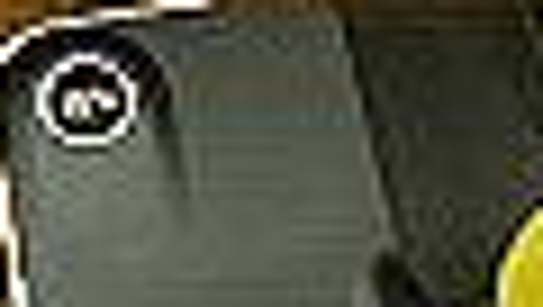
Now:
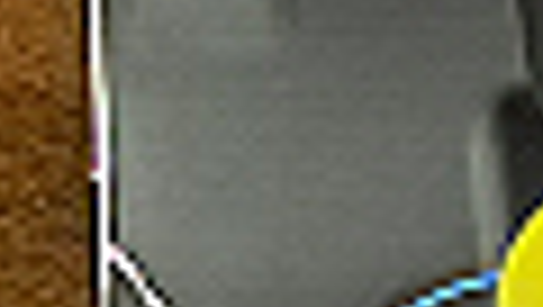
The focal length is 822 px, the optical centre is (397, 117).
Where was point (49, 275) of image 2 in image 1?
out of view
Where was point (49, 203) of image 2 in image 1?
out of view
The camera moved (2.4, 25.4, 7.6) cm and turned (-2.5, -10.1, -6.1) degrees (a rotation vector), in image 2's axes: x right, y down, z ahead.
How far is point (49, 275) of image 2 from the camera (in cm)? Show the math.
Same point in image 1: out of view, so can't triangulate
Depth ~ 64.8 cm
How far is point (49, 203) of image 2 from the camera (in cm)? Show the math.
Same point in image 1: out of view, so can't triangulate
Depth ~ 64.9 cm
